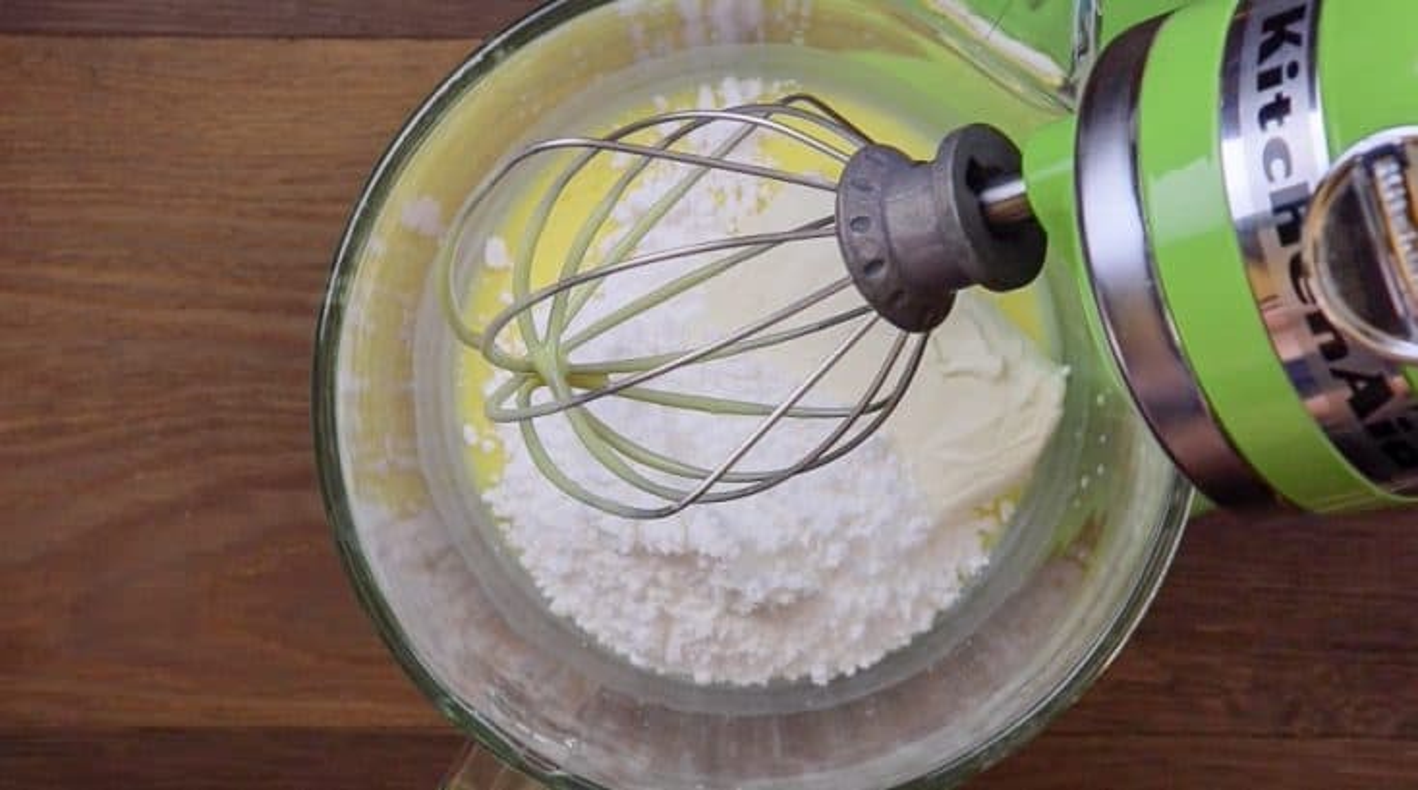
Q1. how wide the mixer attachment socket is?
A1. Approximately 3.9cm.

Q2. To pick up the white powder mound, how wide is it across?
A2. roughly 13.9cm

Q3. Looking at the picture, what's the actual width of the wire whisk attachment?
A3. The wire whisk attachment: about 9.2cm.

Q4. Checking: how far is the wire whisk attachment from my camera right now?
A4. About 55.6cm.

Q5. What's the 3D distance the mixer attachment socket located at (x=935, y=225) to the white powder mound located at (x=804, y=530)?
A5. Looks like 12.5cm.

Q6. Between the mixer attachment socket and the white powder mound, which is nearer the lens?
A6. The nearer one is the mixer attachment socket.

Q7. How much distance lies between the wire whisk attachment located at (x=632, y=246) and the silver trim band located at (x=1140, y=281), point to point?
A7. About 16.7cm, straight-line.

